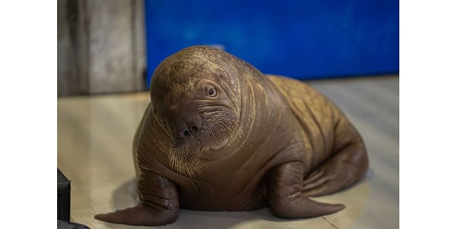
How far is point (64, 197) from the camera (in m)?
3.832
